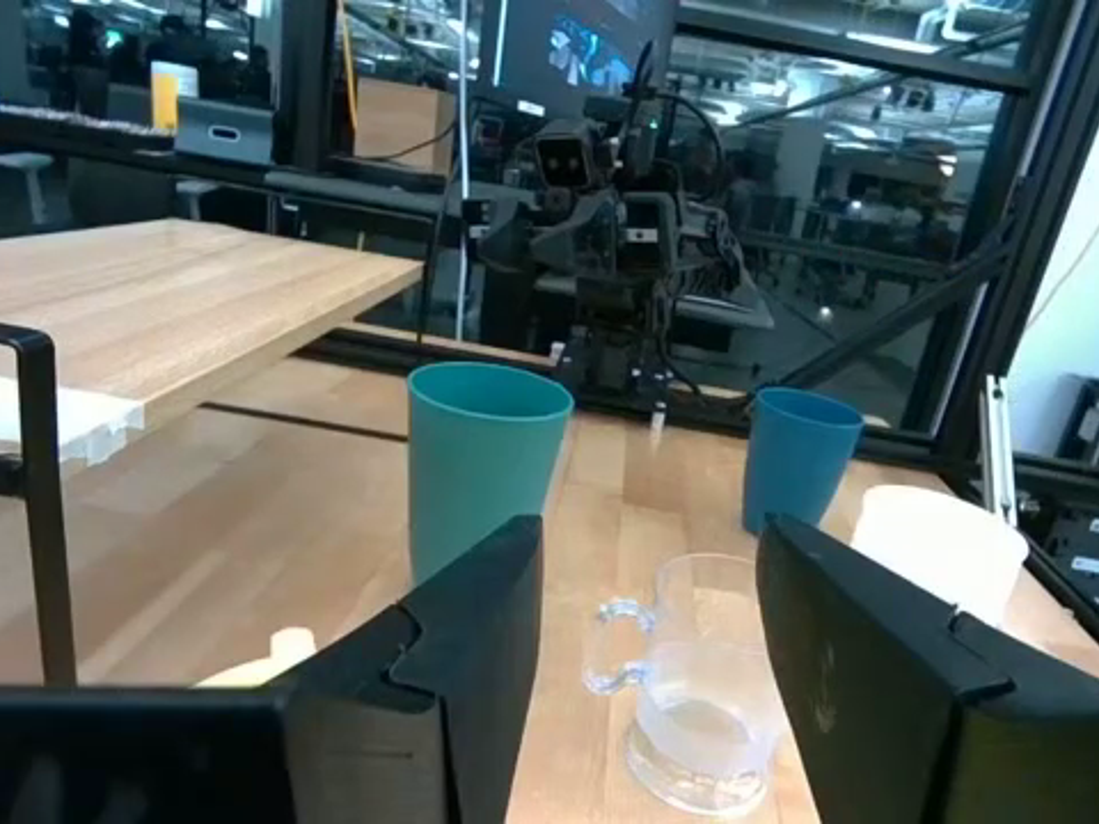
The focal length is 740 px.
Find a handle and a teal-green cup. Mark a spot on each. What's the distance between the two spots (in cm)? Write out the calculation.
Handle: at (598, 687), depth ≈ 36.0 cm
Teal-green cup: at (461, 438), depth ≈ 35.0 cm
Difference in the image plane ≈ 13.8 cm
Depth difference = 36.0 − 35.0 = 1.0 cm
Total distance = √(difference in the image plane² + depth difference²) = √(13.8² + 1.0²) = 13.8 cm
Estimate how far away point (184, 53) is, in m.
2.107
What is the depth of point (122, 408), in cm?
23.0
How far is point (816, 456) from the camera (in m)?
0.515
